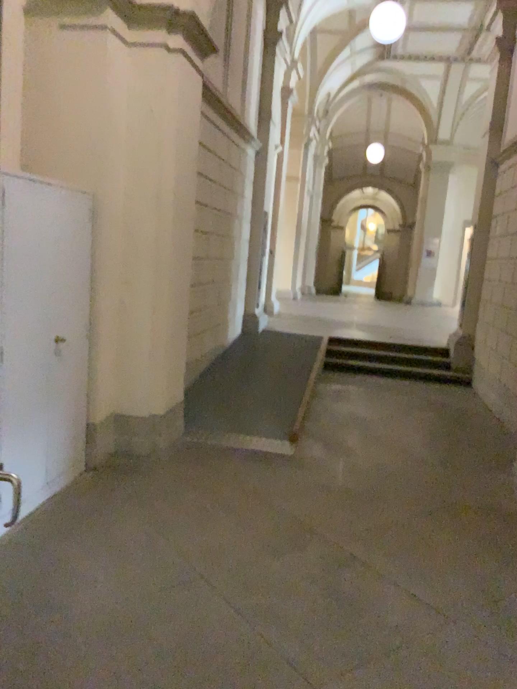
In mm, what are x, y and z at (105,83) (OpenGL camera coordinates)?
(-981, 1631, -3709)

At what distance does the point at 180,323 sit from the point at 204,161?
1364 millimetres

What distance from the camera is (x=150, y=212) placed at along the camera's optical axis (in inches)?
160

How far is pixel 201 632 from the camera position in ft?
7.86

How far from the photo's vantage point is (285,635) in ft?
7.95

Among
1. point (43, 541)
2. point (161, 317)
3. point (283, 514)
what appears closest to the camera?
point (43, 541)

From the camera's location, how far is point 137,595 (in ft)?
8.68

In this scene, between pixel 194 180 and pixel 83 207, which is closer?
pixel 83 207

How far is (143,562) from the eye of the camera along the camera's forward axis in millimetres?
2916

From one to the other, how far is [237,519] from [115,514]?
0.71m

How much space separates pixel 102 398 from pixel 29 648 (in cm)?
201

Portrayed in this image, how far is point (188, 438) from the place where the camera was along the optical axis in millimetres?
4777

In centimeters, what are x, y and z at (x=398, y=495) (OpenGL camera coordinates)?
(98, -110, -399)

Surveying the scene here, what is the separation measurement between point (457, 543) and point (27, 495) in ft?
8.07

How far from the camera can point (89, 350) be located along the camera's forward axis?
12.6ft

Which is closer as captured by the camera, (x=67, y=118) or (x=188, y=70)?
(x=67, y=118)

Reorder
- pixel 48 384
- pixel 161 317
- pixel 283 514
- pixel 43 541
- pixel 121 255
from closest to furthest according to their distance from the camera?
1. pixel 43 541
2. pixel 48 384
3. pixel 283 514
4. pixel 121 255
5. pixel 161 317

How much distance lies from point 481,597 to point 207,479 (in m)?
1.90

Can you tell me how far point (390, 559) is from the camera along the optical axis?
10.3ft

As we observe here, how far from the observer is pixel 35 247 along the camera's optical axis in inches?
121

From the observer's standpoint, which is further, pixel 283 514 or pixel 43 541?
pixel 283 514

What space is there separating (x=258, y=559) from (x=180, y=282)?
2.24m

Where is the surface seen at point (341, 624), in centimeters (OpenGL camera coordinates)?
(37, -127, -255)
